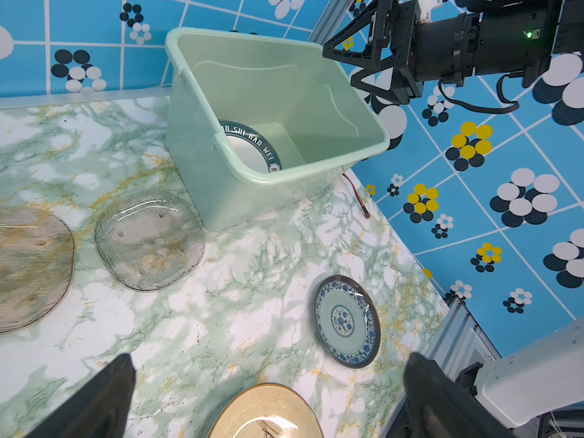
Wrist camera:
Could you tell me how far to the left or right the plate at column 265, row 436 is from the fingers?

right: 0.1 inches

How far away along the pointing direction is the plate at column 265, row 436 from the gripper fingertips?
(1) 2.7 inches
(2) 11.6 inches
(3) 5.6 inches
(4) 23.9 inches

3

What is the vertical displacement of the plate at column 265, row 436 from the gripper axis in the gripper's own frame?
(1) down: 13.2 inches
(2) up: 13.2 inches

1

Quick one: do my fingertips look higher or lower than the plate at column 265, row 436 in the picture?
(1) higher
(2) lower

1

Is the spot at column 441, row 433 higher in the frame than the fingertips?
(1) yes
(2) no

2

